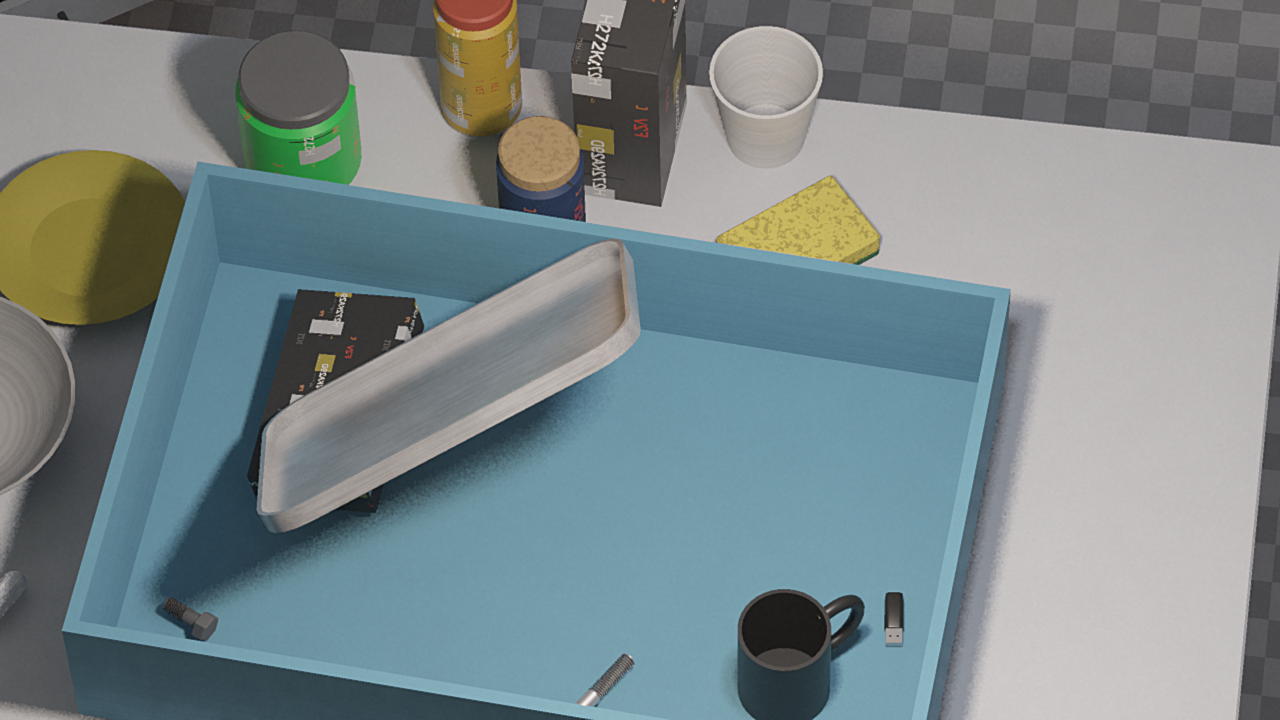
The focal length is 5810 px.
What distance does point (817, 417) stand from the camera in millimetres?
4244

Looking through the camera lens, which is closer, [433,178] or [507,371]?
[507,371]

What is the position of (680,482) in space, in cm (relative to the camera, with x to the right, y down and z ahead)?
(2.9, 8.9, 421.7)

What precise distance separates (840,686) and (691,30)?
145.0 cm

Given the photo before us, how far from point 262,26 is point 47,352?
1.264 metres

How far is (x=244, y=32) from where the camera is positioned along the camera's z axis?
547.4cm

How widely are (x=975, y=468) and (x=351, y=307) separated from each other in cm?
49.1

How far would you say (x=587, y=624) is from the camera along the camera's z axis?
415.5 cm

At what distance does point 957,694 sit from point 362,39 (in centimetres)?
152.8

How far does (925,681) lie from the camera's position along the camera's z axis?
3.992m

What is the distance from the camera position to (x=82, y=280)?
4.318 metres

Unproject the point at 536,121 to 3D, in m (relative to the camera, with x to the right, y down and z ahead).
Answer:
(-0.076, -0.174, 4.241)

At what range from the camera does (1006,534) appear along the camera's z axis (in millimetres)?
4192

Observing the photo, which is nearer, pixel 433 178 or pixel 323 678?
pixel 323 678

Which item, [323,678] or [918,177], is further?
[918,177]

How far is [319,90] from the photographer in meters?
4.273

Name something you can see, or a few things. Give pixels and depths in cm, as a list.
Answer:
- box (629, 96): 423.3 cm
- bolt (192, 618): 414.6 cm

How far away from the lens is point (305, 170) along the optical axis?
4310 millimetres
